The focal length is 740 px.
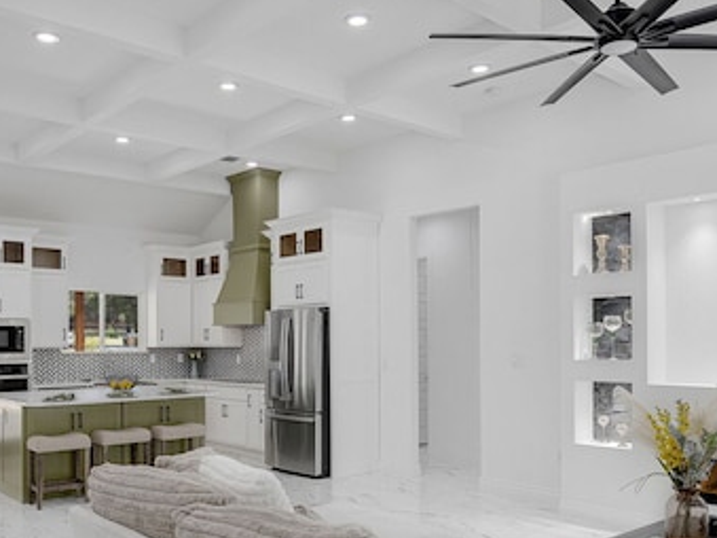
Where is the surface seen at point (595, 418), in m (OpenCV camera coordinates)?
(1.83, 1.17, 5.78)

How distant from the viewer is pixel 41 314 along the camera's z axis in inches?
342

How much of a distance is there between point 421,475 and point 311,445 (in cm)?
118

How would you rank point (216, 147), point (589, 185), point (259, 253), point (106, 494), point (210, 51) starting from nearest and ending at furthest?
point (106, 494), point (210, 51), point (589, 185), point (216, 147), point (259, 253)

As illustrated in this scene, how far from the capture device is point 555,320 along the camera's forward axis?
610cm

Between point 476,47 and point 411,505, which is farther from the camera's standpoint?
point 411,505

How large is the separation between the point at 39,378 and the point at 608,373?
662 centimetres

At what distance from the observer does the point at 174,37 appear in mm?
4926

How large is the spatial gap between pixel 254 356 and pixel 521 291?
4154mm

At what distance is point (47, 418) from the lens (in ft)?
20.1

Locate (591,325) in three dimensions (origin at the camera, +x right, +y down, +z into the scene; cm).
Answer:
(180, 45, 583)

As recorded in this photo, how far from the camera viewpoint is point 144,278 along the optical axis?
9.84 m

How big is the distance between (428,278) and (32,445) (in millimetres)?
4586

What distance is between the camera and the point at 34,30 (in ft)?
16.0

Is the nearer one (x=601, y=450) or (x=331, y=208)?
(x=601, y=450)

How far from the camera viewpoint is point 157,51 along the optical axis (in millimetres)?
4875

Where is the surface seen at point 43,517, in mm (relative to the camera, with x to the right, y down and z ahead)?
(-2434, 1920, 5524)

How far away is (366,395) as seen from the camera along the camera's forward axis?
7.60 m

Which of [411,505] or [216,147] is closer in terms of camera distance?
[411,505]

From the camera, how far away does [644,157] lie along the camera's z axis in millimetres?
5573

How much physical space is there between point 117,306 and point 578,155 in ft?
20.4

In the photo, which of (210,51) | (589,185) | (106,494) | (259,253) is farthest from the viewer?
(259,253)

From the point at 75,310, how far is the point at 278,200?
291cm
